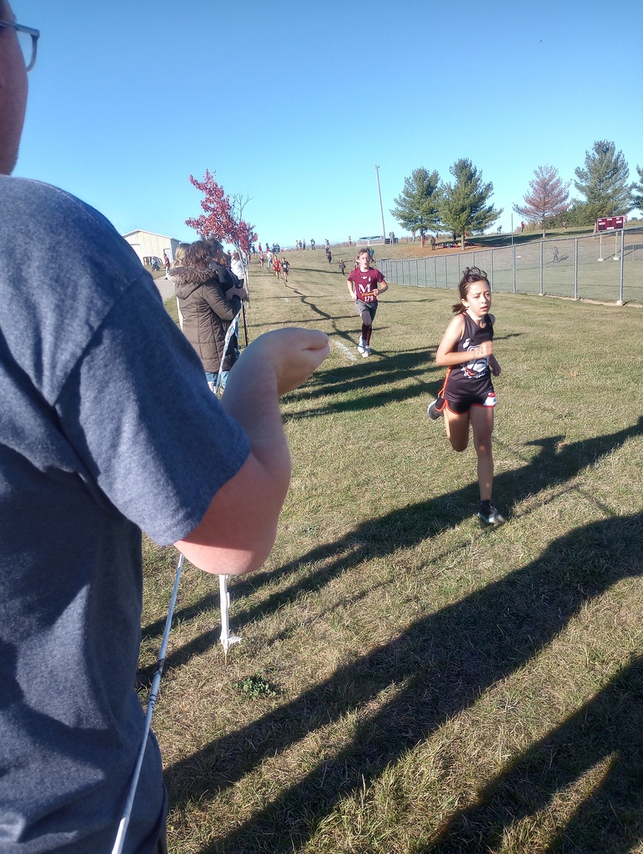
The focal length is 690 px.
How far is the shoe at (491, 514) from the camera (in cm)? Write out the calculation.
Opposite edges: (480, 501), (499, 525)
Physical size across the view: about 16.5 cm
Size in pixels = sqrt((499 - 480)^2 + (525 - 501)^2) = 31 px
Distance = focal length * physical size / size in pixels = 690 * 16.5 / 31 = 367.3 cm
